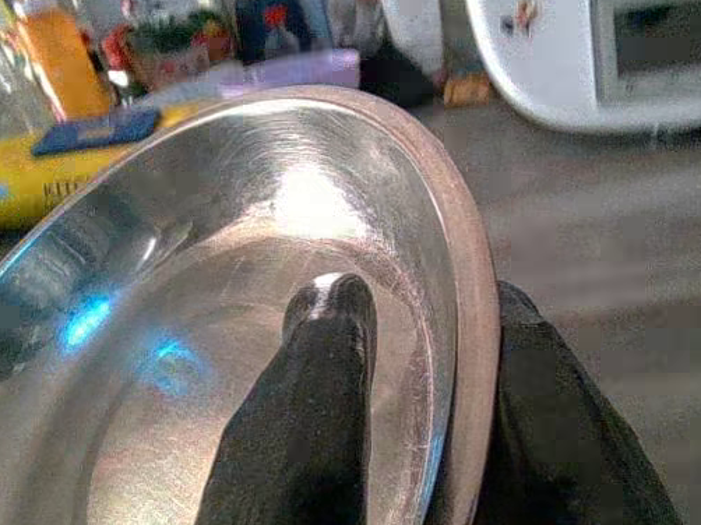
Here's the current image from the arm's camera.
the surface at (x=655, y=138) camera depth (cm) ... 36
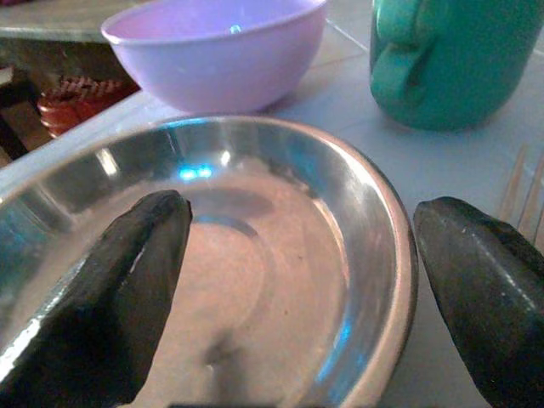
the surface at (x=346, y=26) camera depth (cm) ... 35
